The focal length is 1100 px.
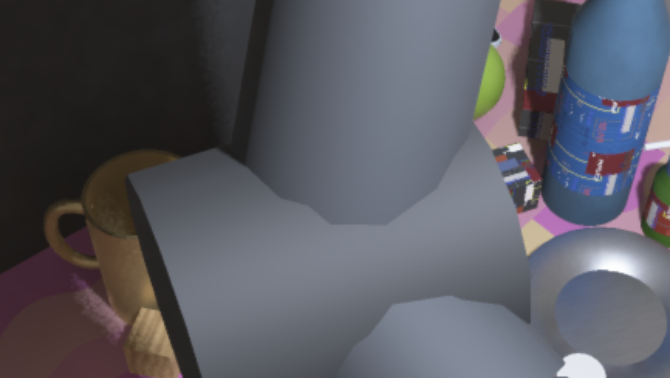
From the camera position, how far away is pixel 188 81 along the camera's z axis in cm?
88.0

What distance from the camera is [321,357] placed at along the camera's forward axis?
0.963ft

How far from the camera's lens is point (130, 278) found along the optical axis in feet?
2.614

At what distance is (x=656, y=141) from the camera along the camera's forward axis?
37.84 inches

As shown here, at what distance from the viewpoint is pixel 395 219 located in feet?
0.975

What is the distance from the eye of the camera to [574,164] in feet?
2.799

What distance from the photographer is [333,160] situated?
0.289 m

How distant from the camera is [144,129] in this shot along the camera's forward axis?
0.883 meters
